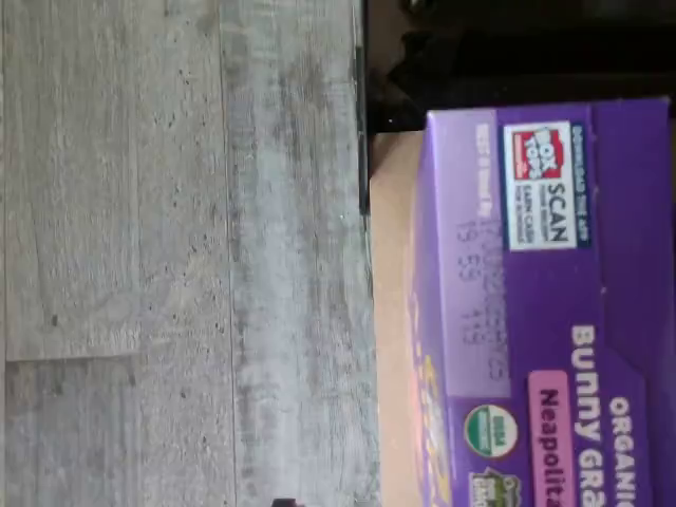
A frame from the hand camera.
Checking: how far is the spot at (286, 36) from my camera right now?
415 mm
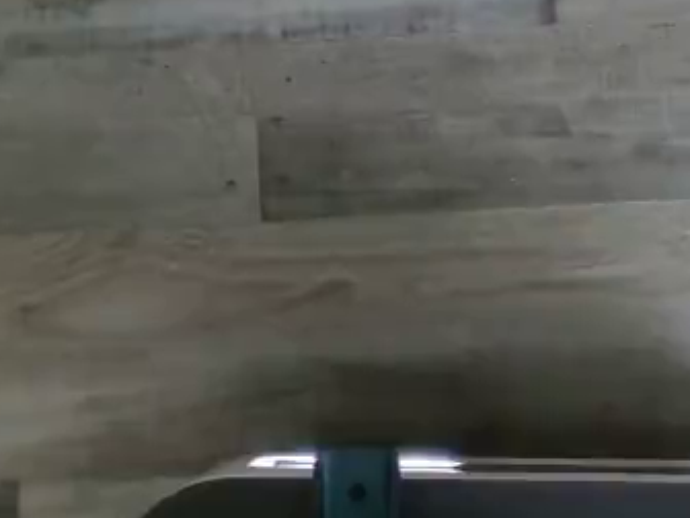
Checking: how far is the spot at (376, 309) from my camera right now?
971 mm
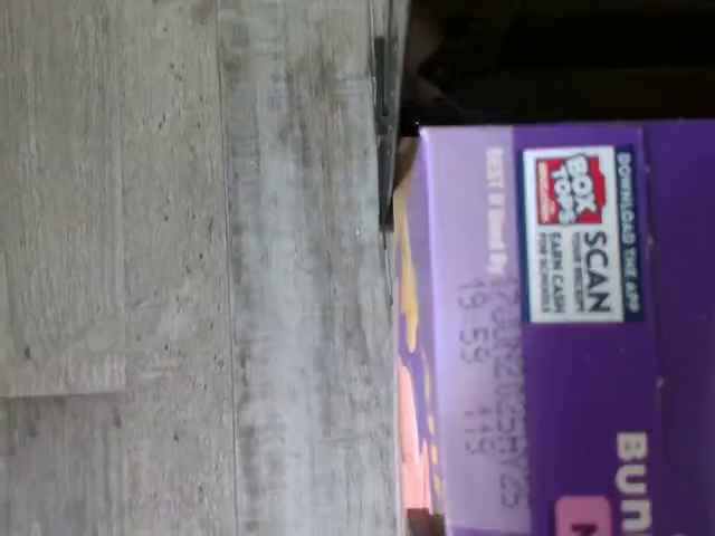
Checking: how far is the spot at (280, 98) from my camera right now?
379 mm
